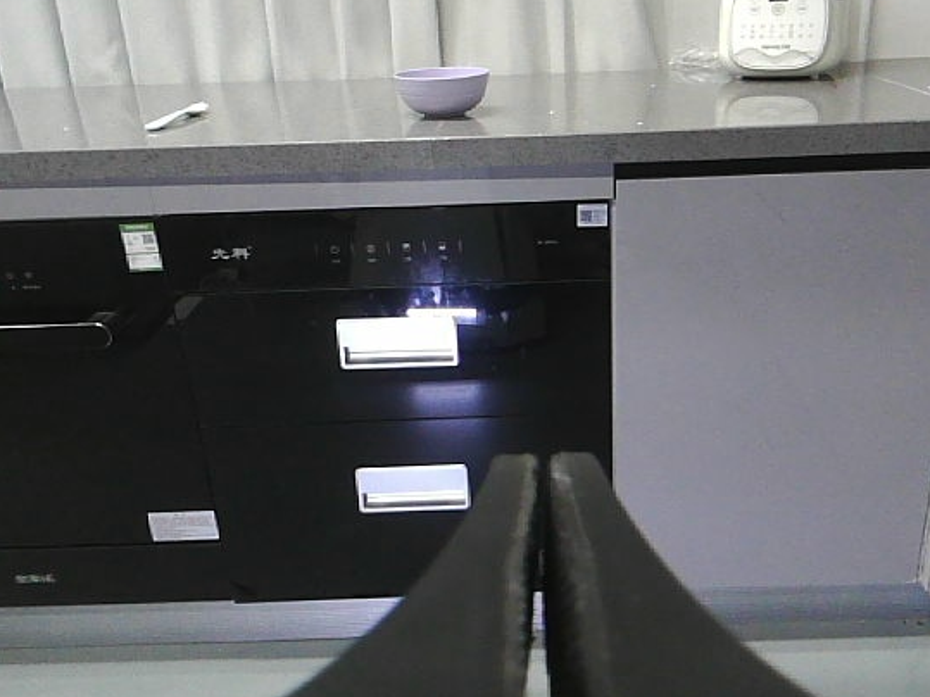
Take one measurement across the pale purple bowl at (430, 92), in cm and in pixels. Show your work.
Physical size ≈ 11.9 cm
Edges: (399, 92), (483, 92)
Apparent size = 483 − 399 = 84 px
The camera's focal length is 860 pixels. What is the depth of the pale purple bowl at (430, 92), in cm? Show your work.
Depth = focal length × physical size ÷ apparent size = 860 × 11.9 ÷ 84 = 121.8 cm
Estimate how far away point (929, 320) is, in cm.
115.6
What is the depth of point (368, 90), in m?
1.489
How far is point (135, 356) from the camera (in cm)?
118.8
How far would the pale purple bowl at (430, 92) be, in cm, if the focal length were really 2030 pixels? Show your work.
Depth = focal length × physical size ÷ apparent size = 2030 × 11.9 ÷ 84 = 287.6 cm
